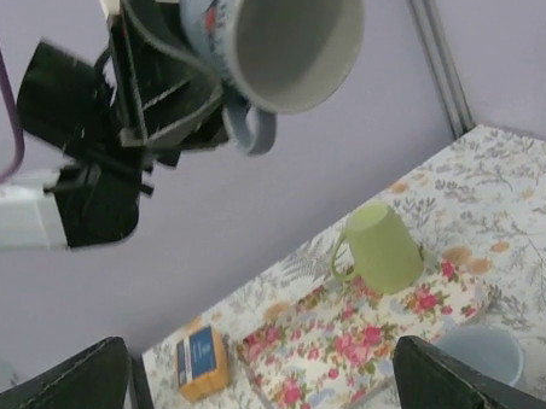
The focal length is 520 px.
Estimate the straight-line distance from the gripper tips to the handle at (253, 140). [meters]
around 0.165 meters
